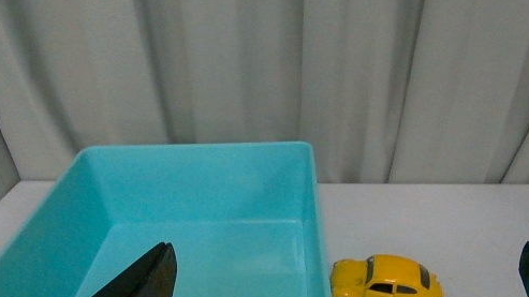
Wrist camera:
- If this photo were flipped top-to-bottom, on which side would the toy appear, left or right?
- Right
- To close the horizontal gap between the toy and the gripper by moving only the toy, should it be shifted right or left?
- Left
